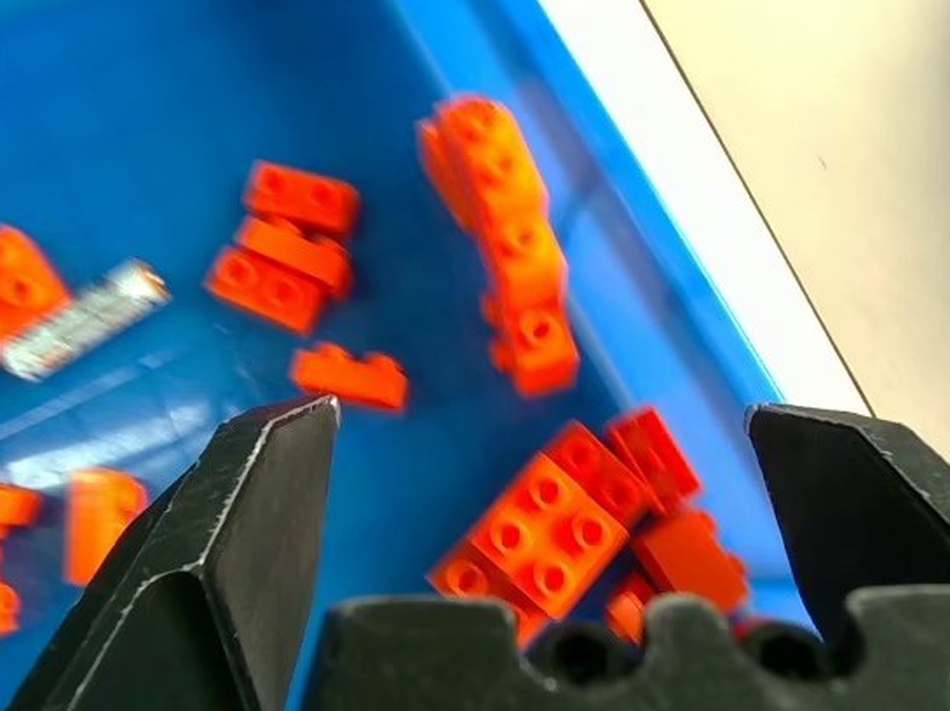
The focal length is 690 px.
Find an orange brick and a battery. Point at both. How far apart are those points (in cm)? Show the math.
Orange brick: at (244, 279), depth ≈ 20.1 cm
Battery: at (131, 291), depth ≈ 19.7 cm
Difference across the image ≈ 3.2 cm
Depth difference = 20.1 - 19.7 = 0.4 cm
Distance = √(difference across the image² + depth difference²) = √(3.2² + 0.4²) = 3.2 cm
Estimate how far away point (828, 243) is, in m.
0.25
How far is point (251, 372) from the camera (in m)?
0.20
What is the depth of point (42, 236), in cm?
20.7
